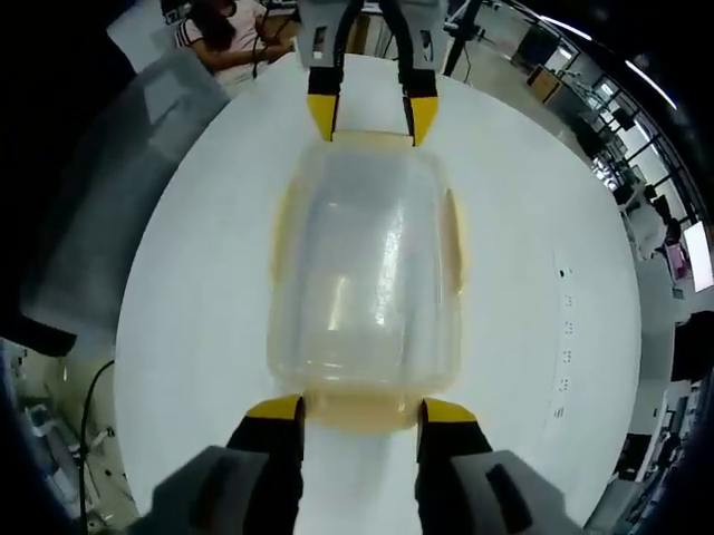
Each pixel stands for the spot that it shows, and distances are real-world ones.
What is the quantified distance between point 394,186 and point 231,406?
0.943 feet

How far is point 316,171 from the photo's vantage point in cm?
24.5

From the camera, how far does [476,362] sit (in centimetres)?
21.4

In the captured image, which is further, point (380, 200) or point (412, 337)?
point (380, 200)

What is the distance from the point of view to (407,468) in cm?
17.9

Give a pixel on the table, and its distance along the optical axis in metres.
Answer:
(547, 290), 0.250 metres

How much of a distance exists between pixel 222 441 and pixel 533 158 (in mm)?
669

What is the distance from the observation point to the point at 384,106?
0.295 meters

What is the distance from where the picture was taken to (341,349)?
0.662 ft

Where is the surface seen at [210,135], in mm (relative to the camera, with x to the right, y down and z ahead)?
(-223, -227, 247)

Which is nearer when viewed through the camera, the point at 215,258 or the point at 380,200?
the point at 215,258

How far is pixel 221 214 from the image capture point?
21.9cm

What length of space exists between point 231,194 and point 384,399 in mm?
254

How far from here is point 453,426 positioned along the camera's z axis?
7.6 cm

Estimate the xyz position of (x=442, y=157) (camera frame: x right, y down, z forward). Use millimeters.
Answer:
(117, -179, 278)

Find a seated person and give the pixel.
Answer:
[223, 33]

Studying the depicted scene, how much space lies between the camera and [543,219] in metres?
0.284

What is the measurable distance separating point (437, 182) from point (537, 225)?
18.0 cm
